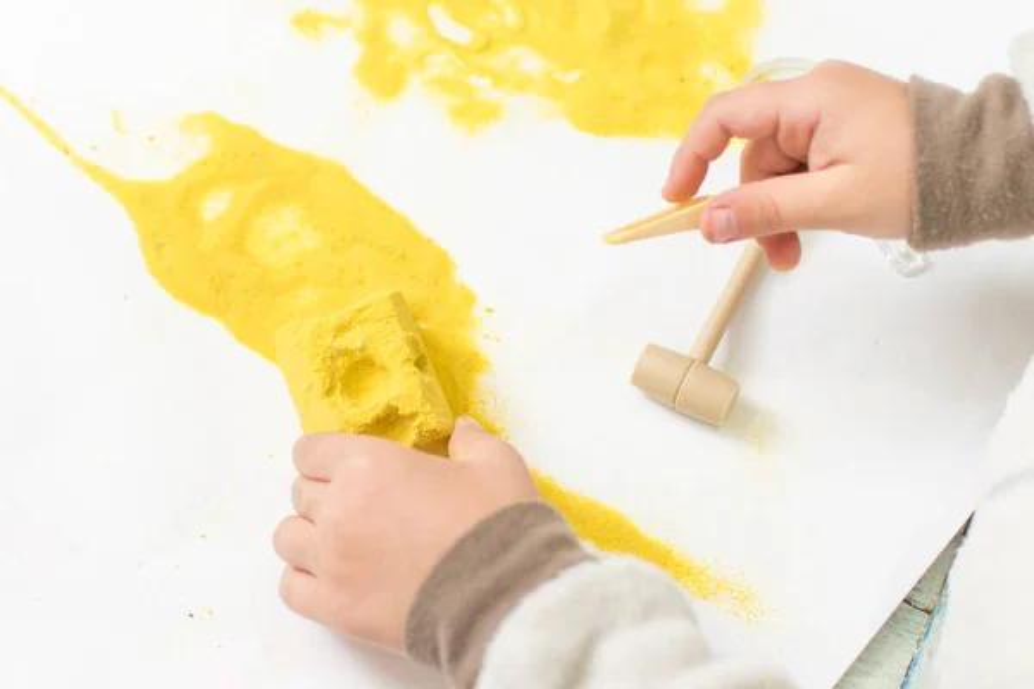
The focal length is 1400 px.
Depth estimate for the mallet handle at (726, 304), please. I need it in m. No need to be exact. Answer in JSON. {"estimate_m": 0.54}
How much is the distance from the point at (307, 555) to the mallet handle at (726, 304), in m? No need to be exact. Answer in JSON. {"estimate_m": 0.18}
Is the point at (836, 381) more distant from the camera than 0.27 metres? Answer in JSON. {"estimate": true}
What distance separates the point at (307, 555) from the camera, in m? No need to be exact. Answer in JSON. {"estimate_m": 0.50}
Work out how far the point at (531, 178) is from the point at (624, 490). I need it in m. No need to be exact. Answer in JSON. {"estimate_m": 0.13}
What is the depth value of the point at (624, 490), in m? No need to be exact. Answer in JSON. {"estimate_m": 0.53}
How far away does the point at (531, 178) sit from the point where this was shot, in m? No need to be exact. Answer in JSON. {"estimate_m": 0.56}
